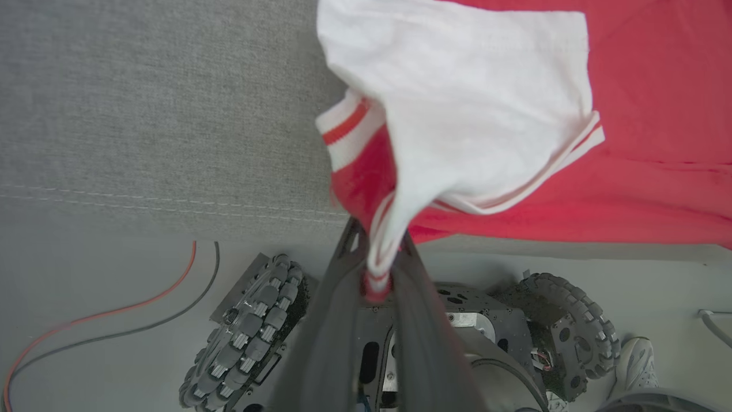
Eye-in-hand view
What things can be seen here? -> Red and white fabric, gripper jaws, grey surface, chunky wheels, metal robot parts, wires, part of a shoe.
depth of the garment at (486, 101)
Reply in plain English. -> In camera coordinates, the garment at (486, 101) has a depth of 127 millimeters.
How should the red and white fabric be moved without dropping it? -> Keep it pinched firmly and lift slowly.
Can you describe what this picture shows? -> A gripper pinches a piece of red and white fabric above a grey cloth-like surface, with wheeled robot hardware and loose wires below.
